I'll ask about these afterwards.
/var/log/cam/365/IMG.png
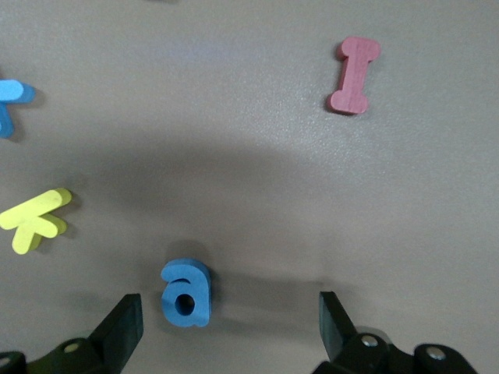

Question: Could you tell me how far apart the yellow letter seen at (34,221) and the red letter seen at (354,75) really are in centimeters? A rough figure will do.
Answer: The straight-line distance between the yellow letter seen at (34,221) and the red letter seen at (354,75) is 16cm.

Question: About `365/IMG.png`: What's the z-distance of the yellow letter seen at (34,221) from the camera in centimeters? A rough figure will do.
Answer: The camera sees the yellow letter seen at (34,221) at a depth of 14cm.

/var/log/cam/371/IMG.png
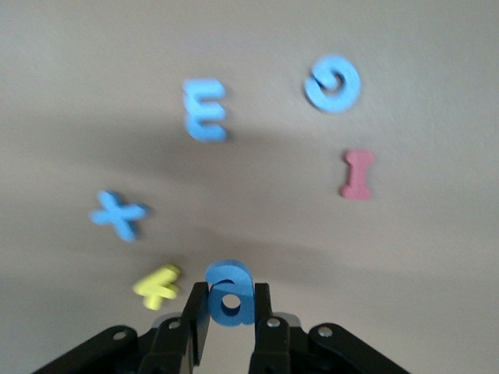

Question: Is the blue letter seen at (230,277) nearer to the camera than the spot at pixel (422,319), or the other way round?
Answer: From the camera's viewpoint, the closer of the spot at pixel (422,319) and the blue letter seen at (230,277) is the blue letter seen at (230,277).

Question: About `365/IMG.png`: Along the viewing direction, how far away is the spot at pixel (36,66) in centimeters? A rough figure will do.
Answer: The spot at pixel (36,66) lies at roughly 14cm from the camera.

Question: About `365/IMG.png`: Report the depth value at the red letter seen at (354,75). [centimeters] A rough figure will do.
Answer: The camera depth at the red letter seen at (354,75) is 13cm.

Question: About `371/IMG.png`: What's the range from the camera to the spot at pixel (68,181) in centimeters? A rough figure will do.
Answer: From the lens, the spot at pixel (68,181) is about 22cm away.

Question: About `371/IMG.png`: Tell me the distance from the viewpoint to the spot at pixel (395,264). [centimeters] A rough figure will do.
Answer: The distance between the lens and the spot at pixel (395,264) is 21cm.

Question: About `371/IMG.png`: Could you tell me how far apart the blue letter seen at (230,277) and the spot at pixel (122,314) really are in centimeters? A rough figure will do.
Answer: The straight-line distance between the blue letter seen at (230,277) and the spot at pixel (122,314) is 14cm.

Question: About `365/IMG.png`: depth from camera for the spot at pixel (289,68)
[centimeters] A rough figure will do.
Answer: Looking through the camera, the spot at pixel (289,68) is about 14cm away.

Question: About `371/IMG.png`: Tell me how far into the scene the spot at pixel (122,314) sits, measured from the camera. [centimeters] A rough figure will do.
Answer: The spot at pixel (122,314) has a depth from the camera of 24cm.

